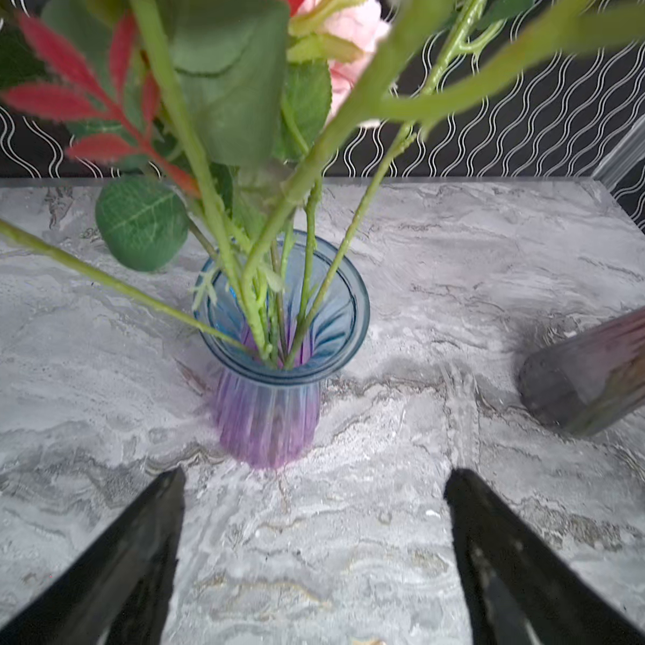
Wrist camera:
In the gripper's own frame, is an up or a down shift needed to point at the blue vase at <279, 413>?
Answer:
down
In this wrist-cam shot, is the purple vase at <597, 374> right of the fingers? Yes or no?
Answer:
yes
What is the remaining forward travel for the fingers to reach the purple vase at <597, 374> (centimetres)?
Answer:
22.8 centimeters
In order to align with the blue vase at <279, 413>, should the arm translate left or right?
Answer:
left
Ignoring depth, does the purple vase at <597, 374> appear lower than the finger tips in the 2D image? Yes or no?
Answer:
no
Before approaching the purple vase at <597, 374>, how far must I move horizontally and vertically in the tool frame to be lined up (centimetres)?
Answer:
right: 28.4 centimeters, down: 13.5 centimeters
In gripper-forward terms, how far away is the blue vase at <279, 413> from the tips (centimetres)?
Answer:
16.1 centimeters
